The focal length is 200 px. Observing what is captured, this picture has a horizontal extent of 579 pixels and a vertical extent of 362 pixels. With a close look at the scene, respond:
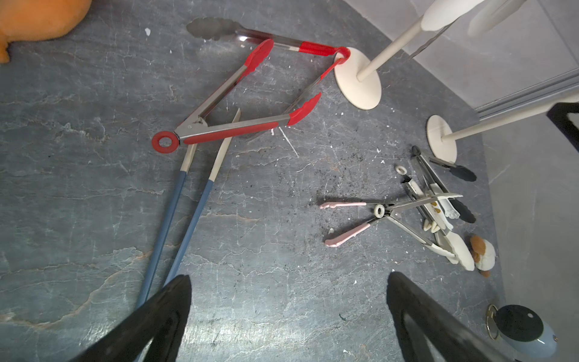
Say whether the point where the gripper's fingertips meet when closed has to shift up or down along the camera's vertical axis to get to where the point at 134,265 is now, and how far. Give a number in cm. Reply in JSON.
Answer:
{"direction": "down", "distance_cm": 4.3}

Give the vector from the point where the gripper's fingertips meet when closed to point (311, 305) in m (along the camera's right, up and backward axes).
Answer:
(0.034, -0.133, -0.203)

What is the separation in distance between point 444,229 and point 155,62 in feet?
1.947

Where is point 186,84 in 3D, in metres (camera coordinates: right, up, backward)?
(-0.142, 0.114, -0.279)

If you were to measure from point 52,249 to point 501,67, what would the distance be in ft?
3.311

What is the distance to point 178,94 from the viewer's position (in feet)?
0.894

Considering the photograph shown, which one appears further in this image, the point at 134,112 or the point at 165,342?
the point at 134,112

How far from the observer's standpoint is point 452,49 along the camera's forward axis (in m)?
0.576

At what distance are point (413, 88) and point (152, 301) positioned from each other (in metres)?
0.670

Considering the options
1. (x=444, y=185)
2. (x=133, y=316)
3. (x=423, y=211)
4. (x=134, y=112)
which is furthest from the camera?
(x=444, y=185)

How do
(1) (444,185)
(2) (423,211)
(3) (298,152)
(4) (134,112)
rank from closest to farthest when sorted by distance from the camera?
1. (4) (134,112)
2. (3) (298,152)
3. (2) (423,211)
4. (1) (444,185)

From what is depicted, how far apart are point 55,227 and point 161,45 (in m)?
0.232

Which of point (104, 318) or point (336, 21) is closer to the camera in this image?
point (104, 318)

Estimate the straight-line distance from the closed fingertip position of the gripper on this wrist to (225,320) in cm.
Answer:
20.5

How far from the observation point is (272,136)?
32.4 centimetres

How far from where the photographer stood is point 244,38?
33.2 centimetres

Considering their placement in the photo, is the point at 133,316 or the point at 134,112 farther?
the point at 134,112

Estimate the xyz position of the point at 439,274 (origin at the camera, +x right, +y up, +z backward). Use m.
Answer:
(0.330, -0.208, -0.444)

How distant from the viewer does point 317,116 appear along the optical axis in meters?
0.375

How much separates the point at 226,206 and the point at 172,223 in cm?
6.5

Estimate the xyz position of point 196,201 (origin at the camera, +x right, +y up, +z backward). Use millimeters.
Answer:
(-117, -33, -257)

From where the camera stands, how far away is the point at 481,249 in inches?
19.40

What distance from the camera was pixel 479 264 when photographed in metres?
0.495

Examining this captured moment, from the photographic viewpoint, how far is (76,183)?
0.210 meters

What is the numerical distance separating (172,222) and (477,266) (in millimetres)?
681

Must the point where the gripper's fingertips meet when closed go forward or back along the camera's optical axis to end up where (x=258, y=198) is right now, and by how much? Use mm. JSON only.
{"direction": "forward", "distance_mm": 199}

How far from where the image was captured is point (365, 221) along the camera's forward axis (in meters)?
0.379
